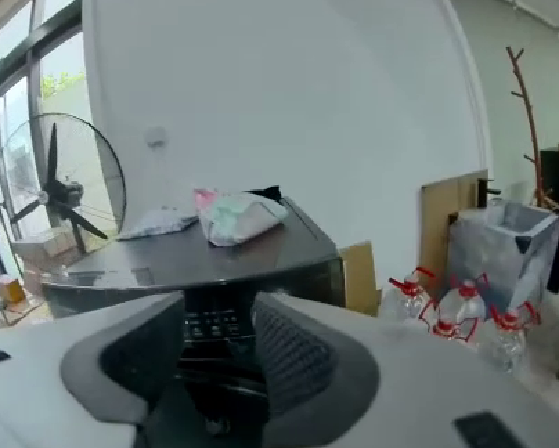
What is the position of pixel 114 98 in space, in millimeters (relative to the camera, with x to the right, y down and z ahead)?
(-1031, -813, 917)

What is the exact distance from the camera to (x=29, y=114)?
3.154 feet

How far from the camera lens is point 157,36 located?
2.791 feet

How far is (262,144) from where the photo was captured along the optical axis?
1.18 meters

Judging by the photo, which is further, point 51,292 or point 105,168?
point 105,168

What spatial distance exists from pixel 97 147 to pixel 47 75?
1573 mm

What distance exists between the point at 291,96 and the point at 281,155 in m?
0.36

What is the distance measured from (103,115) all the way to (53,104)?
45.50 inches

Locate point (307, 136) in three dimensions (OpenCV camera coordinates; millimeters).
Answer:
(185, -514, 1208)

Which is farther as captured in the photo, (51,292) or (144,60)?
(144,60)

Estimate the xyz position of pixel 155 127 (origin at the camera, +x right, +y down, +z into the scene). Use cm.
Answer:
(-73.6, -59.0, 103.6)

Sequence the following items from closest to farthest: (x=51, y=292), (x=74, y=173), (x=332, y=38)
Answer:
(x=51, y=292) < (x=74, y=173) < (x=332, y=38)

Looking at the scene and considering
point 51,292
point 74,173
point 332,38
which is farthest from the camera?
point 332,38

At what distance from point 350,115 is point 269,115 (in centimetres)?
50.8

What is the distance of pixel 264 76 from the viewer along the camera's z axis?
106.2 centimetres

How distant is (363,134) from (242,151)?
2.493 ft

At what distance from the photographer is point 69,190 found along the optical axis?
0.77 meters

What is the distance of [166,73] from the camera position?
0.95m

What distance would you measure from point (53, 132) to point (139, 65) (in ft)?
2.27

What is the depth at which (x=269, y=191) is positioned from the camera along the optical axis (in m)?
0.91

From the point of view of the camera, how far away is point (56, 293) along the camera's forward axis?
0.31 meters

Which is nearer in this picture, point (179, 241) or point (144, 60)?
point (179, 241)

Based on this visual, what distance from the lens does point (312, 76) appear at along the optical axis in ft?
3.63
